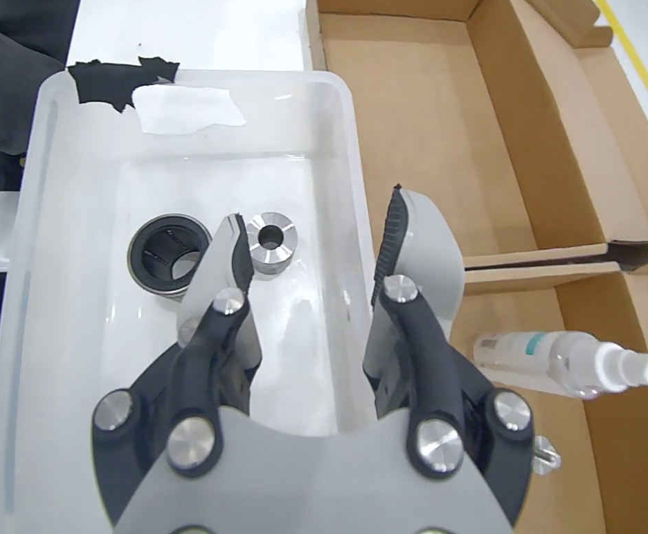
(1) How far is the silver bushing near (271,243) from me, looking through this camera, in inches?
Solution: Roughly 10 in from the viewpoint.
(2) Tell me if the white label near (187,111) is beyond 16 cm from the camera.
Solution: Yep
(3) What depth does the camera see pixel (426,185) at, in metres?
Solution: 0.32 m, roughly.
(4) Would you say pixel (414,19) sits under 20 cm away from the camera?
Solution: Nope
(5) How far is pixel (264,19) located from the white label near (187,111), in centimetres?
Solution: Straight line: 19 cm.
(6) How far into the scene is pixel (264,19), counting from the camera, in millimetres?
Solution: Pixel (264,19) sits about 331 mm away.
